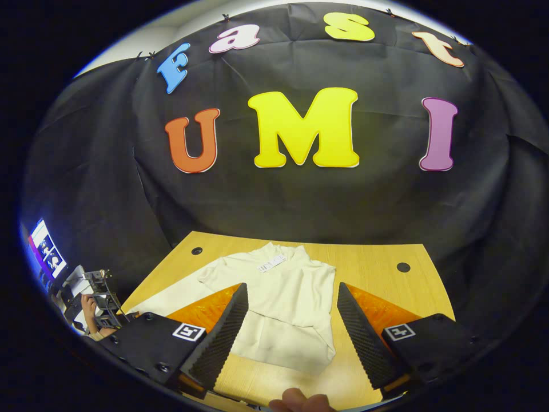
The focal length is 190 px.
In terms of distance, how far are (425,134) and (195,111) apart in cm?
93.0

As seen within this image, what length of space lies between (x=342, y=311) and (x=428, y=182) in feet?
2.311

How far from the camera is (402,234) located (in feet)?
2.165

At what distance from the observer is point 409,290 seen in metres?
0.439

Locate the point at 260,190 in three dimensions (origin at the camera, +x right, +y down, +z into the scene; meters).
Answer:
(-0.057, -0.069, 0.743)

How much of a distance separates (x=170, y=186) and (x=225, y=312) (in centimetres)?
95.6

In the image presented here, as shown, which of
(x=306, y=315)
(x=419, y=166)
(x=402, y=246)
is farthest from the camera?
(x=402, y=246)

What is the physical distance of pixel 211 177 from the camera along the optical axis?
781 mm

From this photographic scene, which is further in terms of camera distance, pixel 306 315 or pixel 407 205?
pixel 407 205

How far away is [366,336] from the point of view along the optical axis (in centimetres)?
6.7

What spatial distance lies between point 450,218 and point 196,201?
47.60 inches

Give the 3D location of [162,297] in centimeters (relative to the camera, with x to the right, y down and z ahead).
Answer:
(-43.3, 38.2, 52.0)

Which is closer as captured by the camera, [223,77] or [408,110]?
[408,110]

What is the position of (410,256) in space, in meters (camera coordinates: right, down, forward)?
(0.564, 0.238, 0.597)

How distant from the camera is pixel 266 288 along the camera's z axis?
561 mm

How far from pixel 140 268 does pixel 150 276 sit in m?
0.211

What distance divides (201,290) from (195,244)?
1.112ft

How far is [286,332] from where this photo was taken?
384mm

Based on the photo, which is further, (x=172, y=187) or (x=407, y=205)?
(x=172, y=187)

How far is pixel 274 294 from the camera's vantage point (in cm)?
52.4

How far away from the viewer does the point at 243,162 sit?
710 millimetres

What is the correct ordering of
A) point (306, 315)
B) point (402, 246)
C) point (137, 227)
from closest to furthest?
point (306, 315)
point (402, 246)
point (137, 227)

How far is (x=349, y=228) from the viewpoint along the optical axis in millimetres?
719
